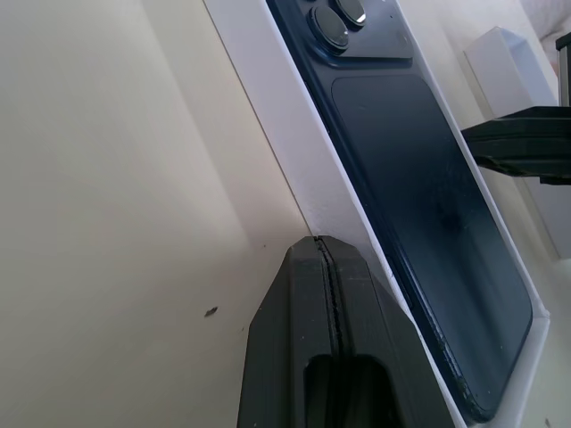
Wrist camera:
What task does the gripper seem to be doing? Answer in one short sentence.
It seems to be handling a white box that has a phone in it.

What's the straight distance from the point at (170, 276) over to the phone near (420, 204)? Answer in a sentence.
The distance is about 7.7 centimetres.

For this image, is the camera closer to the point at (395, 332) or not, when compared with the point at (517, 207)?
Yes

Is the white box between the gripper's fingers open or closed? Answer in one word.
Open

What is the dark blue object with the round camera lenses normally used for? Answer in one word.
Communication

Looking at this photo, what's the depth of the phone near (420, 204)? Tell me briefly.
Roughly 11.0 centimetres.

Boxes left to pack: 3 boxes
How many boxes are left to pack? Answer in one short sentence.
There are 3 boxes left to pack.

